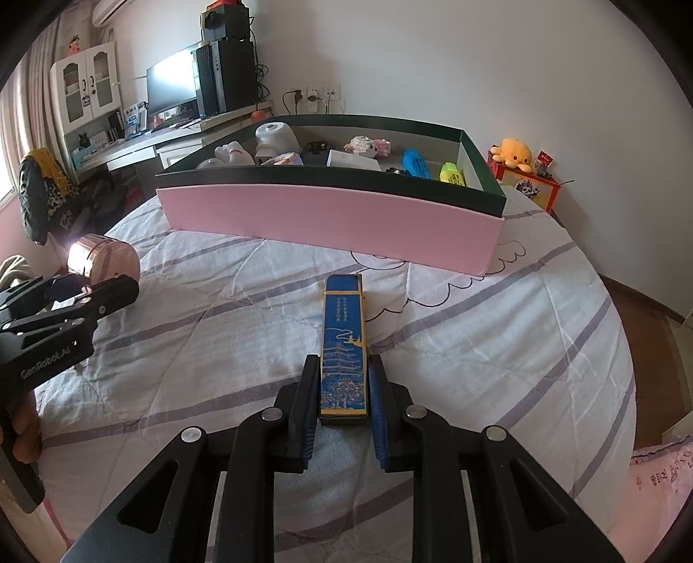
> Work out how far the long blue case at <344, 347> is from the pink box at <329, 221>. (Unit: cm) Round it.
9
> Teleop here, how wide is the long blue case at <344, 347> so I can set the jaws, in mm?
18
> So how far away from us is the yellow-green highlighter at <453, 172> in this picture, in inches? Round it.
9
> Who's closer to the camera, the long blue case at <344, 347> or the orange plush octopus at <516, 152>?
long blue case
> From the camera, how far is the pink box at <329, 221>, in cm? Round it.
16
